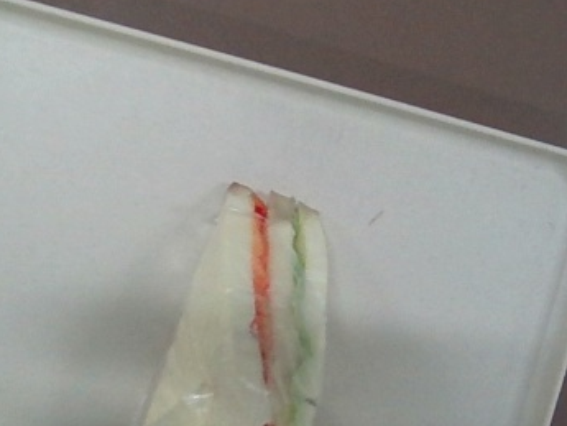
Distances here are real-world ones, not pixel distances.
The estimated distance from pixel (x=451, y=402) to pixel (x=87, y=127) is 23.0 cm.
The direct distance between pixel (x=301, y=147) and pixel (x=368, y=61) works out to 5.3 cm.
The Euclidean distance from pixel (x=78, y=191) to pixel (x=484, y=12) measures 21.7 cm.
